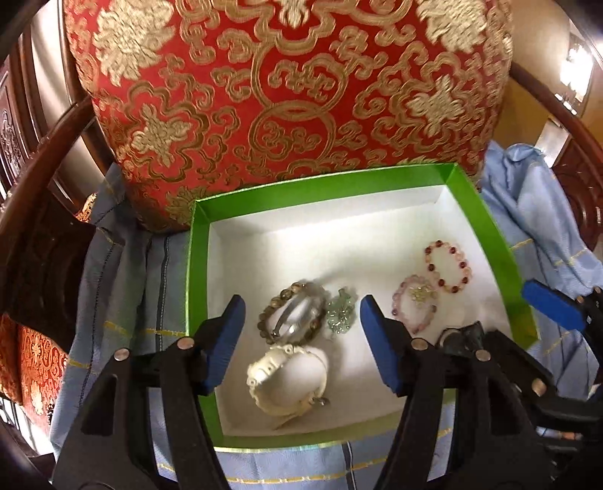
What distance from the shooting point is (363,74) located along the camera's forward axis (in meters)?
0.123

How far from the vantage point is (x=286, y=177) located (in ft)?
0.654

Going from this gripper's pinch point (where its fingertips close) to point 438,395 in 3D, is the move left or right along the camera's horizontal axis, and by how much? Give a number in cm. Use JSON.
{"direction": "right", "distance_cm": 4.1}

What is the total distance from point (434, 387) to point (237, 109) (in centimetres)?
18.2

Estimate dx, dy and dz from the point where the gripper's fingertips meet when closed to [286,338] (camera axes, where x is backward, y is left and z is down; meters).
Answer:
(-0.067, 0.013, 0.055)

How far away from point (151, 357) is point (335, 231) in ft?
0.705

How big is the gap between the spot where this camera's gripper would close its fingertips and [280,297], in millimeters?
91

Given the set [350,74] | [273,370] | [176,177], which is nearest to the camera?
[350,74]

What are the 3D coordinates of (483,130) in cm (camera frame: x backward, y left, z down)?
(-16.3, -18.8, -11.3)

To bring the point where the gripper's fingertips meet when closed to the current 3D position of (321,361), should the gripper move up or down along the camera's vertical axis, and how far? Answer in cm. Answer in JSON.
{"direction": "down", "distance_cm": 7.3}

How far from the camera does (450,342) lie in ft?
0.440

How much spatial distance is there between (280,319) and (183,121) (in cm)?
18.6

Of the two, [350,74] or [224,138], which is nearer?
[350,74]

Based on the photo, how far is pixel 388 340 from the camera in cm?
7.9

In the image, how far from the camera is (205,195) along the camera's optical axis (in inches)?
8.03

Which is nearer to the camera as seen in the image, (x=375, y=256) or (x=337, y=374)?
(x=337, y=374)

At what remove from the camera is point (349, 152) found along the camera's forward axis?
181 mm

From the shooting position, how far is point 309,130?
0.523ft

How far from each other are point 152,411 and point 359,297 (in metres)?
0.251

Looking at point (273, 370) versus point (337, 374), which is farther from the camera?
point (337, 374)

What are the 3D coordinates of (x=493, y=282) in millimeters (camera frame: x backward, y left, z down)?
(-171, -194, 43)

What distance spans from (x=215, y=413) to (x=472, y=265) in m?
0.285

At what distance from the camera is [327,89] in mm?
133

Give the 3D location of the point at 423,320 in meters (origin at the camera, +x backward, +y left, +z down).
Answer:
(-0.194, -0.119, 0.078)

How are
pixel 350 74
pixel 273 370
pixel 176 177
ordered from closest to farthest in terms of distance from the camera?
pixel 350 74 → pixel 273 370 → pixel 176 177

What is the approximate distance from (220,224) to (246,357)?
0.438ft

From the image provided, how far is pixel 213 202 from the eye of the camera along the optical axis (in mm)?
201
